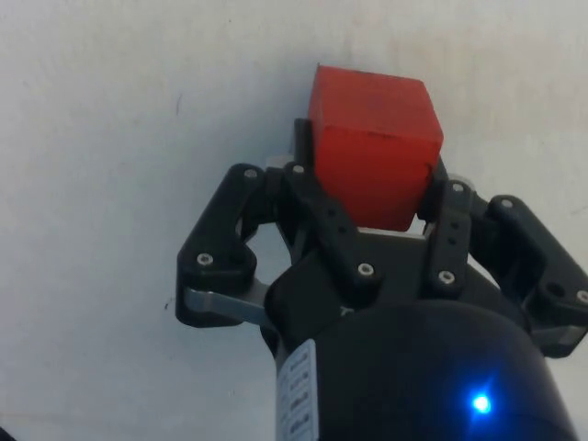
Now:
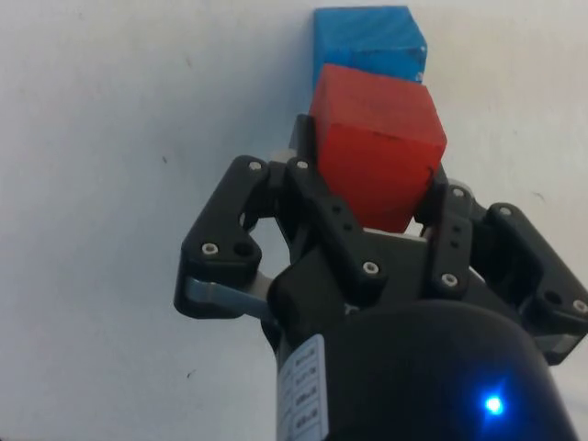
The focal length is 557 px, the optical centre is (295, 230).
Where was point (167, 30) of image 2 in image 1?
out of view
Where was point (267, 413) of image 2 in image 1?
[268, 363]
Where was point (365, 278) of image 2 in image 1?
moved
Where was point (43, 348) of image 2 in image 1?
out of view
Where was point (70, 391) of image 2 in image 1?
[28, 328]
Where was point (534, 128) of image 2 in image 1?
out of view
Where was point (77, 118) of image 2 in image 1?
out of view
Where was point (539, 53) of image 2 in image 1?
out of view
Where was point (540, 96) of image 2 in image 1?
out of view
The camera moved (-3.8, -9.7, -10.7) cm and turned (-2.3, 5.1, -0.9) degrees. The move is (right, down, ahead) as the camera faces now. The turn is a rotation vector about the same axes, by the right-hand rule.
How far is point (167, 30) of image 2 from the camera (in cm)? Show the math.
Match in image 1: out of view, so can't triangulate
Depth by eye ≈ 30.4 cm
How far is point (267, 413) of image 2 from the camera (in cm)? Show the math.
Match in image 1: (268, 363)
Lens distortion: small
Without the rotation = (268, 363) rotated by (2.3, -5.1, 0.9) degrees = (216, 340)
Disparity in y = 340 − 413 = -73 px
Pixels from centre = 340 − 230 = 110 px
Depth = (focal length × move down − pixels from centre × move ahead) ÷ disparity = (557 × (-9.7) − 110 × (-10.7)) ÷ (-73) = (-5402.9 − (-1177)) ÷ (-73) = -4225.9 ÷ (-73) = 57.9 cm
